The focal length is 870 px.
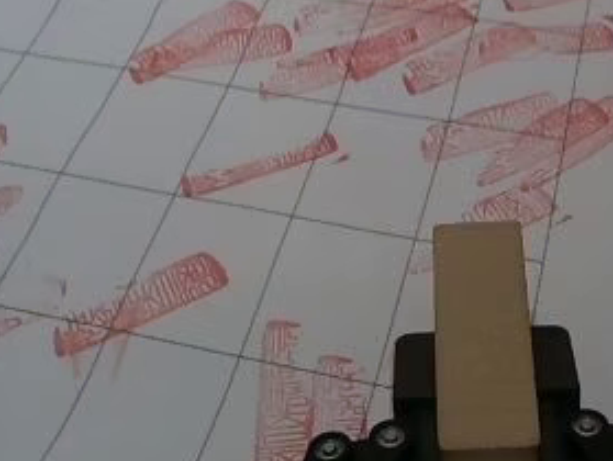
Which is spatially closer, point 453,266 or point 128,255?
point 453,266

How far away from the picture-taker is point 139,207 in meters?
0.243

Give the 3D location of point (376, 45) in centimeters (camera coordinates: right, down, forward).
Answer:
(2.1, -5.6, 25.8)

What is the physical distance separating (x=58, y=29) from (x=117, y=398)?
12.3cm

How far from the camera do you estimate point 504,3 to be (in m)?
0.260

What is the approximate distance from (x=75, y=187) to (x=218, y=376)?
0.071 m

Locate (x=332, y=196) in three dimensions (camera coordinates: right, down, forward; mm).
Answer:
(7, -9, 235)

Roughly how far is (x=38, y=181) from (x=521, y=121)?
0.441ft

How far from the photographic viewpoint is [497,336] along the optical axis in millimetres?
160

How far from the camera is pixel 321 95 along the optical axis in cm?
25.2

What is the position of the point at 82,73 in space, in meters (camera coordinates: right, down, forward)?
(-0.066, -0.047, 0.269)

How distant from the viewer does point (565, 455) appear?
0.151 meters

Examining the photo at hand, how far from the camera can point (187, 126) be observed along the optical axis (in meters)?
0.254

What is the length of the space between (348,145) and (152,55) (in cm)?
6.9

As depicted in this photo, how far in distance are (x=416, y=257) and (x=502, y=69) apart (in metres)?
0.066

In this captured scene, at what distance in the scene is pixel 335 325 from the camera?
217mm

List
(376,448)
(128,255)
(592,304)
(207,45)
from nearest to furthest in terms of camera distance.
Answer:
1. (376,448)
2. (592,304)
3. (128,255)
4. (207,45)

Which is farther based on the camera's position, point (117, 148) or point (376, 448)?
point (117, 148)

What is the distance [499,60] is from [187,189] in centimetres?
9.7

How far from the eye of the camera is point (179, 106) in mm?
258

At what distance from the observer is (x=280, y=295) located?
0.734 ft

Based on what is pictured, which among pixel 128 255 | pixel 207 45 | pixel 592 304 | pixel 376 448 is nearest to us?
pixel 376 448
